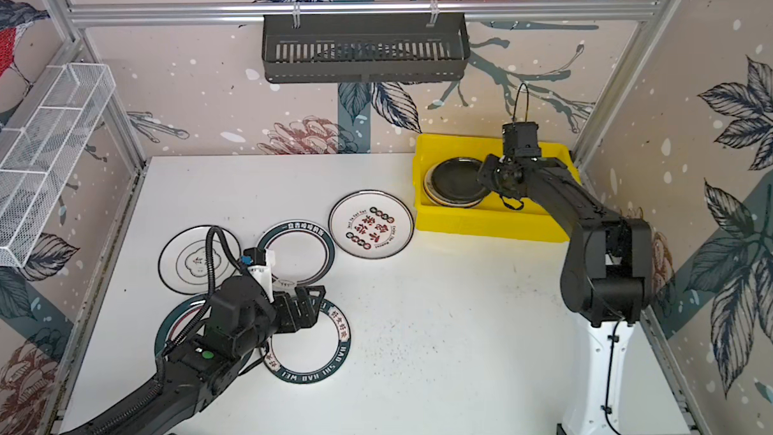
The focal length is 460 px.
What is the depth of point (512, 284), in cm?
100.5
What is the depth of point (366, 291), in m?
0.99
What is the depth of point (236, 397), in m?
0.85
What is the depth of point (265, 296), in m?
0.78
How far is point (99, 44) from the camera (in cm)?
103.3
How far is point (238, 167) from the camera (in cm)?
128.1
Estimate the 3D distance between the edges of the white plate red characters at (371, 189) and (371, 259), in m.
0.18
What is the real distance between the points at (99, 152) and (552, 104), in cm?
113.4
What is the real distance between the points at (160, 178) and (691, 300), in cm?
121.9
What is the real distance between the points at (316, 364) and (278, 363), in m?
0.07
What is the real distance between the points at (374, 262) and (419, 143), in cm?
33.6
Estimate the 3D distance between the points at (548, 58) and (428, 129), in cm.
33.0
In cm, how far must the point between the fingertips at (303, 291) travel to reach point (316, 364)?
14.9
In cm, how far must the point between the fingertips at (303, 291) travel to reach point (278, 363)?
15.4
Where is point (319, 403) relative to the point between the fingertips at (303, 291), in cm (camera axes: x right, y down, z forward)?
2.8, 20.5, 0.0
